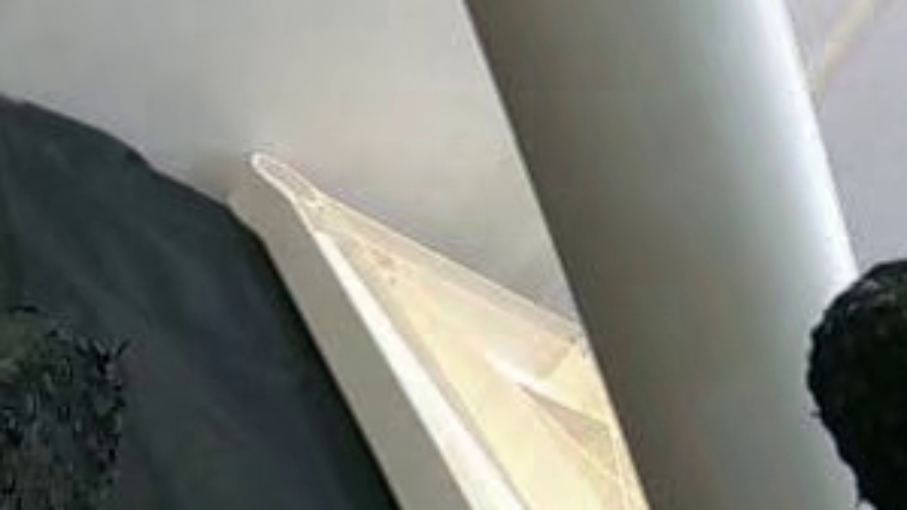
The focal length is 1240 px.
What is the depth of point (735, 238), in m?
0.125
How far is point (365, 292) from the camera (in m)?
0.711
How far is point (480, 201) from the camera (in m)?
0.929
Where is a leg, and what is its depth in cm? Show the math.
Location: (632, 113)
Opposite edges: (565, 271), (830, 174)
Apparent size = √((830 - 565)² + (271 - 174)²) = 282 px
Physical size ≈ 3.0 cm
Distance from the camera = focal length · physical size / apparent size = 1240 · 3.0 / 282 = 13.2 cm
